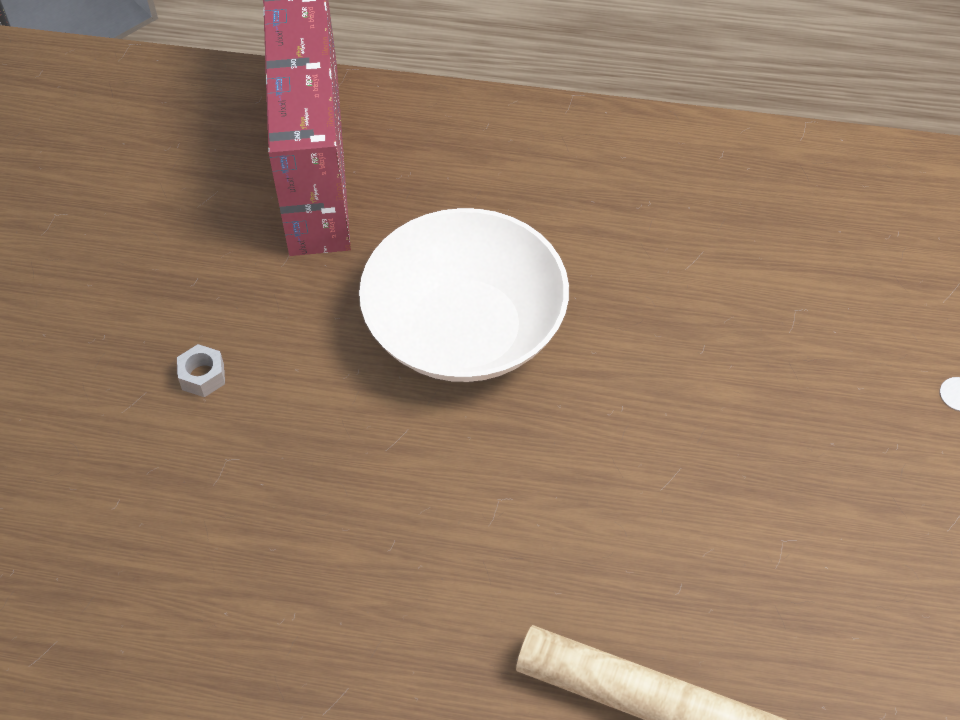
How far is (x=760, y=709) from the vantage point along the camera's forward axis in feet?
2.357

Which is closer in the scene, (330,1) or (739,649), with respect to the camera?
(739,649)

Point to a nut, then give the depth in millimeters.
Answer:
(195,361), 835 millimeters

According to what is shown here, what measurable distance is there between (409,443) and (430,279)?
114mm

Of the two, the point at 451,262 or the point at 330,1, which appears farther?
the point at 330,1

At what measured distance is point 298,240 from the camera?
0.873 m

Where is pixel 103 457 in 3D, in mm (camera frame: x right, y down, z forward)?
(-218, 56, 806)

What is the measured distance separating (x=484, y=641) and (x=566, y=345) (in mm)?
197

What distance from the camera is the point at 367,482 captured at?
79.5cm

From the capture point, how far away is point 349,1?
1.965 m

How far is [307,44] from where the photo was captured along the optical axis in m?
0.852

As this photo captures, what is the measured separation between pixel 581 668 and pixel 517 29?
137.0 cm

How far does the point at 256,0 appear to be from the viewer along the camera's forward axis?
6.458ft

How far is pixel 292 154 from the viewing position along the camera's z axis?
2.652ft

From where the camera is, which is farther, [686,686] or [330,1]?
[330,1]

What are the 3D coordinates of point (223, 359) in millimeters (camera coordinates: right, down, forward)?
(-155, 0, 843)

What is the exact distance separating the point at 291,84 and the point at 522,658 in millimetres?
365

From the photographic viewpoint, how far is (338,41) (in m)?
1.921
